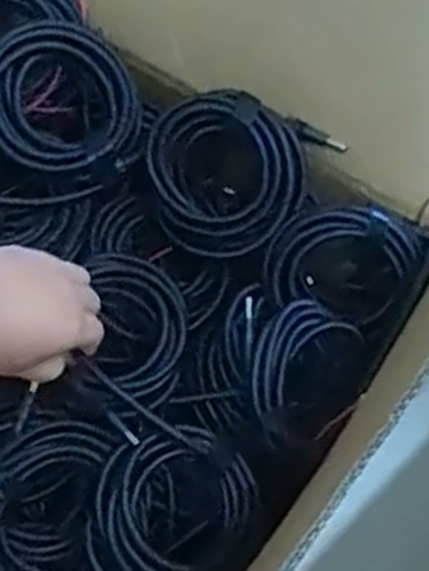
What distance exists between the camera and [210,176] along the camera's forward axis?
2.535 feet

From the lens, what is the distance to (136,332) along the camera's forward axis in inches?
28.20

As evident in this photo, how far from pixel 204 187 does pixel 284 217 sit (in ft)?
0.351

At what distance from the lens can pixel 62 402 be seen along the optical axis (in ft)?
2.105

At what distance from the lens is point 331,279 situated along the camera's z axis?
776mm

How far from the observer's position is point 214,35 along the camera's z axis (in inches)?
28.10

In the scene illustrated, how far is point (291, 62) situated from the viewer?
2.278 ft

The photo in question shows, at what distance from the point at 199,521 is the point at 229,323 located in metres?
0.146

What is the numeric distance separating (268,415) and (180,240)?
0.153m

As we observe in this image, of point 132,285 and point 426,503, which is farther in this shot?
point 426,503

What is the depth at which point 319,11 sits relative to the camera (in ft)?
2.190

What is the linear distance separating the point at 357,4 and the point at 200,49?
0.130 m

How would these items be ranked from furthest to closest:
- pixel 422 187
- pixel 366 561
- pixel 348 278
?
1. pixel 366 561
2. pixel 348 278
3. pixel 422 187

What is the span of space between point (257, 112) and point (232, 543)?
30.4 centimetres

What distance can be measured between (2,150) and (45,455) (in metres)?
0.228

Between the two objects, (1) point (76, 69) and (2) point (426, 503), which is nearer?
(1) point (76, 69)

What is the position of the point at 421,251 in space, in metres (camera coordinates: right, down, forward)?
(0.152, -0.024, 0.680)

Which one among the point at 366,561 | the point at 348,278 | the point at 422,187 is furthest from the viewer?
the point at 366,561

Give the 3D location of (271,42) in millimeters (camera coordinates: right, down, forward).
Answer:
(43, -179, 695)

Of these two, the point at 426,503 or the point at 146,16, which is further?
the point at 426,503

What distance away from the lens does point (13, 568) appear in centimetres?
61.1

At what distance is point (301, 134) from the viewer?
69.6 centimetres

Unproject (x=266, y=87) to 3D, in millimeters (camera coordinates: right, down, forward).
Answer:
(39, -149, 709)
